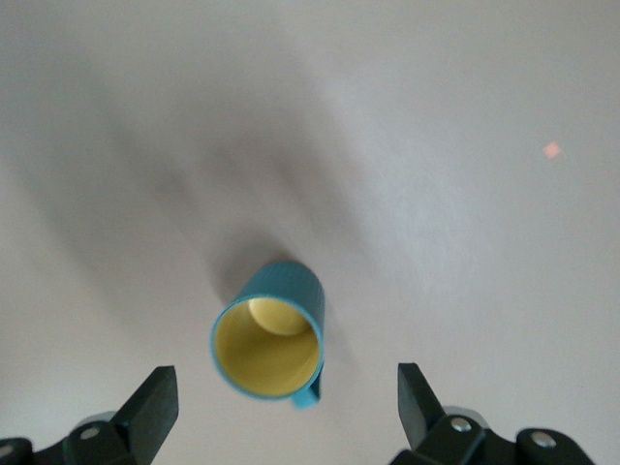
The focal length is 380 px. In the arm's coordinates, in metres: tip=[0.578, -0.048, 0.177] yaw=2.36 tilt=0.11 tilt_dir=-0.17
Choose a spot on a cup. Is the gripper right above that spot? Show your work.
Cup: at (267, 348)
Where the gripper would land: (307, 296)
Error right in the picture ≈ -0.038 m
Error up in the picture ≈ -0.062 m
Picture right, in the arm's axes = (cos(yaw), sin(yaw)) = (cos(2.36), sin(2.36)) = (-0.710, 0.704)
Picture up, in the arm's axes = (-sin(yaw), cos(yaw)) = (-0.704, -0.710)
Move = error right × picture right + error up × picture up = -0.038 × (-0.710, 0.704) + (-0.062) × (-0.704, -0.710) = (0.071, 0.017) m
New position = tip + move = (0.578, -0.048) + (0.071, 0.017) = (0.649, -0.031) m
Distance to move = √(0.071² + 0.017²) = 0.073 m
Lined up (within 0.02 m)? 0.073 ≥ 0.02, so no
